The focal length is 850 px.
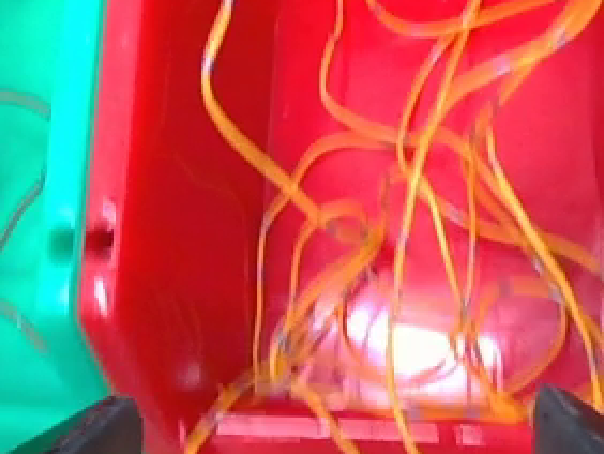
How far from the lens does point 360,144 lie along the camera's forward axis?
246 millimetres

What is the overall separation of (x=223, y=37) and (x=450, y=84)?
6.4 cm

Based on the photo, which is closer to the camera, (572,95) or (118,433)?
(118,433)

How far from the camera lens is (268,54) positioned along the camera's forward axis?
256 mm

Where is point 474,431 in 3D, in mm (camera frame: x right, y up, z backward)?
(38, -45, -180)

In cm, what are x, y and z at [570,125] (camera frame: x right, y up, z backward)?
(7.3, 2.7, -22.7)

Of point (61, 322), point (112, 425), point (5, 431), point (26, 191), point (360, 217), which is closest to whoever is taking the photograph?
point (112, 425)

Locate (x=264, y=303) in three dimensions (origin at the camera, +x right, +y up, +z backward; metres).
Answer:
(-0.011, -0.022, -0.243)

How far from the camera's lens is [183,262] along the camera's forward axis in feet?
0.66

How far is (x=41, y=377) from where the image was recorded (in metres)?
0.26

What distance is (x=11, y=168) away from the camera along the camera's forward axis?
28.4 cm

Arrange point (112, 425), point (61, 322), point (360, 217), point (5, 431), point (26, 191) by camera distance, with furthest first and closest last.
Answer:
point (26, 191) → point (360, 217) → point (5, 431) → point (61, 322) → point (112, 425)

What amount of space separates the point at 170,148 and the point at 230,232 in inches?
1.44

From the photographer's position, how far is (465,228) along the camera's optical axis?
0.23 m

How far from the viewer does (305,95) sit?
255 mm

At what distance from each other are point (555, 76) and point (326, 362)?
10.1 cm

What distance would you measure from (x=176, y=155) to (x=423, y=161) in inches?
2.80

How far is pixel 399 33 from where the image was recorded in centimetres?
25.1

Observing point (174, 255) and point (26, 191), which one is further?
point (26, 191)

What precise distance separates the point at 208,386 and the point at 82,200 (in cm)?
5.5

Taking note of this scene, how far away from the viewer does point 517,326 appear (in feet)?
0.73

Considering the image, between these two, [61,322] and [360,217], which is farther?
[360,217]
